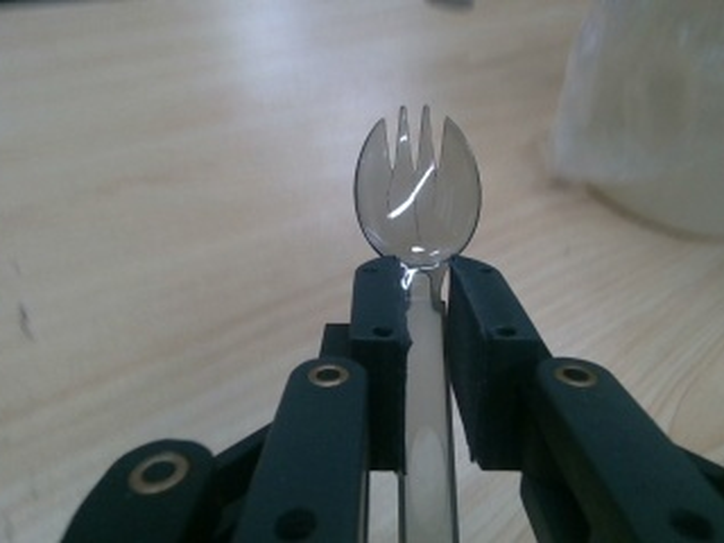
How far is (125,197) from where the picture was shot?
241mm

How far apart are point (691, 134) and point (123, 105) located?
303 millimetres

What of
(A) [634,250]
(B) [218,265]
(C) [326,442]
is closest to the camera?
(C) [326,442]

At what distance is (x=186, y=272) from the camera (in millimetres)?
214

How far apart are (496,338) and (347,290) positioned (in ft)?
0.470

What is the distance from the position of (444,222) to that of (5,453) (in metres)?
0.158

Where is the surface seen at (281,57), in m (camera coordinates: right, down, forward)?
(-0.057, -0.152, 0.347)

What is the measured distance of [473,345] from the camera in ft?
0.270

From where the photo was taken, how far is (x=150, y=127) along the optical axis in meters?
0.278

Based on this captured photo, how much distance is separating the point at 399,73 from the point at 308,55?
6.7 cm

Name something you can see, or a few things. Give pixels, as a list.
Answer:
- clear plastic spork [417,193]

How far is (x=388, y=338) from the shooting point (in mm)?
79

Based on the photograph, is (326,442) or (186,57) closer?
(326,442)

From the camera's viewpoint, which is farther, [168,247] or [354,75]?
[354,75]

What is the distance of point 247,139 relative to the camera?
0.281m

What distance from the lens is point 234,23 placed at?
377mm

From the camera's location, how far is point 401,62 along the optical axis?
0.359 metres

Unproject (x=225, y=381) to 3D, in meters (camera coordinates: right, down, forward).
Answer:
(-0.051, 0.041, 0.183)
